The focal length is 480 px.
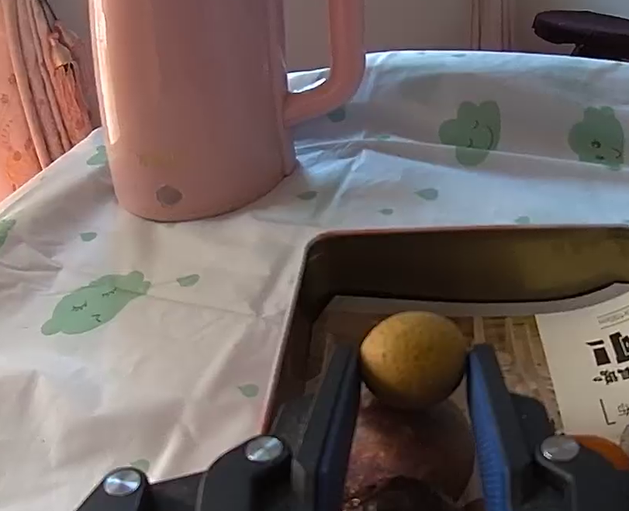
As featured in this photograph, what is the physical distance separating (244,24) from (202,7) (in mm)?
29

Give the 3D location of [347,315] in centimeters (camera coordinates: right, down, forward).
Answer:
(1.4, 2.7, 20.8)

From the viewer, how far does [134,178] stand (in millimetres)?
296

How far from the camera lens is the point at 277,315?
0.220m

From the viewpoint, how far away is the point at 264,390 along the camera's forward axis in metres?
0.186

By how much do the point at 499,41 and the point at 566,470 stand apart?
2.346 metres

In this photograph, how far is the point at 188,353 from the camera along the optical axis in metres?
0.206

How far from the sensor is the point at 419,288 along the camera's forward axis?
0.677 feet

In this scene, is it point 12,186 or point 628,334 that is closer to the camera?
point 628,334

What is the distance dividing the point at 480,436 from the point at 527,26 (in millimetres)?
2556

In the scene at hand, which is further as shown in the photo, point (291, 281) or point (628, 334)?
point (291, 281)

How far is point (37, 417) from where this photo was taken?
0.179 m

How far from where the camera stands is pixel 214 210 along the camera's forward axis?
303 millimetres

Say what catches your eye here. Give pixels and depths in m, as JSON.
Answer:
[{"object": "metal tray", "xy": [481, 253], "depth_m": 0.190}, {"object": "pink kettle", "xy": [202, 43], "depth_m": 0.255}, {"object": "dark stool", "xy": [597, 36], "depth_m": 1.499}, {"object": "cloud-print tablecloth", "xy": [62, 330], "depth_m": 0.226}, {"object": "small round yellow-brown fruit", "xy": [412, 361], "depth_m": 0.107}]

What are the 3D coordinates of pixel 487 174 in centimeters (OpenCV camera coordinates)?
(11.3, -5.4, 29.6)

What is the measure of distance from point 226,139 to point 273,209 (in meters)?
0.054

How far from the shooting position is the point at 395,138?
1.110 ft

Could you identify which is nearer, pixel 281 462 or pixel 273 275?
pixel 281 462
